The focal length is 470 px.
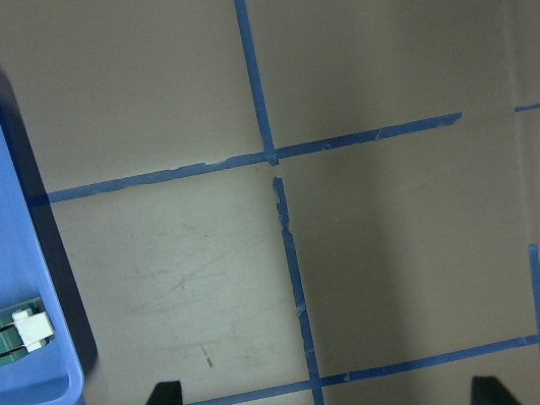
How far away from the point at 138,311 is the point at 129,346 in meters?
0.038

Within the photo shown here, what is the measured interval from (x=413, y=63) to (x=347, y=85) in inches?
2.56

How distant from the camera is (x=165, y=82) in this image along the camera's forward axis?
0.443m

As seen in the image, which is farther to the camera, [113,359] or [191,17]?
[113,359]

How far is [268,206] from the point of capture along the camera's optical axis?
458 millimetres

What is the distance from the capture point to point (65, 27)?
17.21 inches

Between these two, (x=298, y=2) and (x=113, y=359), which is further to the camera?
(x=113, y=359)

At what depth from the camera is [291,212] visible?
1.504 ft

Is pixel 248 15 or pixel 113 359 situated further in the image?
pixel 113 359

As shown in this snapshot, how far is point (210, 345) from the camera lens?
1.560 feet

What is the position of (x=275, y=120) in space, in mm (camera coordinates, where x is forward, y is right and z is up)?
(448, 5, 77)

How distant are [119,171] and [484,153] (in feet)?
1.150

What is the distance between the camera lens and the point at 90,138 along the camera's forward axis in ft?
1.476

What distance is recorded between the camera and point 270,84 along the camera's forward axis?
1.455 ft

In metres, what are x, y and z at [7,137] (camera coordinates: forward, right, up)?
(0.450, -0.244, 0.060)

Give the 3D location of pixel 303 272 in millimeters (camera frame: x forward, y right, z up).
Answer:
(466, 33, -69)

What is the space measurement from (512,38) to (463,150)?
111mm

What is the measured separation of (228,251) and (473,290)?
251 millimetres

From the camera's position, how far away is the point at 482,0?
435 millimetres

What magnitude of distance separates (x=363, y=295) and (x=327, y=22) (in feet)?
0.864

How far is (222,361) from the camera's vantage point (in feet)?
1.567
